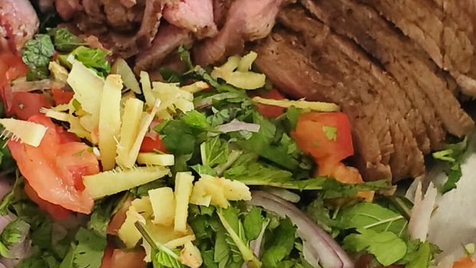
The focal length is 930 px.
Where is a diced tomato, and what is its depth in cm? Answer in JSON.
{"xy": [57, 167], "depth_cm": 33.7}
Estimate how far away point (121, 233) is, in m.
0.326
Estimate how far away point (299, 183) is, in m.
0.339
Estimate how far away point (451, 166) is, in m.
0.351
